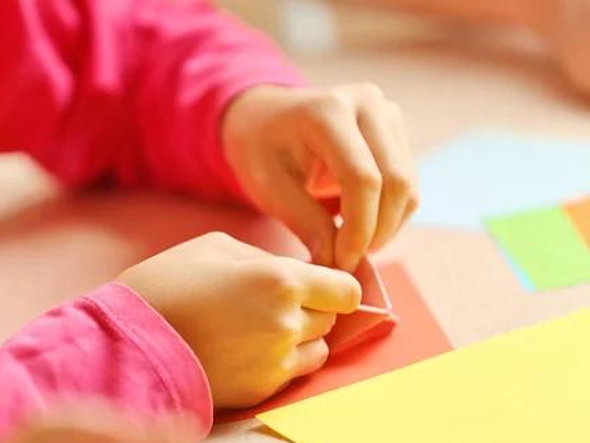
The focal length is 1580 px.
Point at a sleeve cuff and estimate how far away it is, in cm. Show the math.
Location: (160, 350)
Endpoints: (107, 285), (212, 420)
Size in the image = √((212 - 107)² + (420 - 285)²) = 171 px
Physical size ≈ 7.3 cm
Distance = focal length × physical size / size in the image = 1580 × 7.3 / 171 = 67.5 cm
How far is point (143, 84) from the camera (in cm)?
96.8
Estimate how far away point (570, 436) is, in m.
0.663
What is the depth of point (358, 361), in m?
0.733
